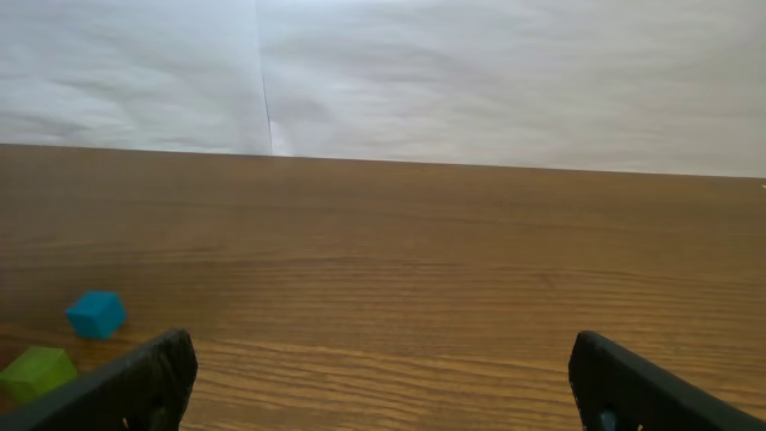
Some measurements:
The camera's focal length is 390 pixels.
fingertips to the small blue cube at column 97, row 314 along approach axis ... 0.158 meters
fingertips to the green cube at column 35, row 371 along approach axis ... 0.102 meters
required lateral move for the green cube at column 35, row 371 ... left
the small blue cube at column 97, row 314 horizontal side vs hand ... left
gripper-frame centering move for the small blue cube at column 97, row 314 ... 0.227 meters left, 0.138 meters down
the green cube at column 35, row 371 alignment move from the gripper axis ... 0.232 meters left, 0.137 meters down
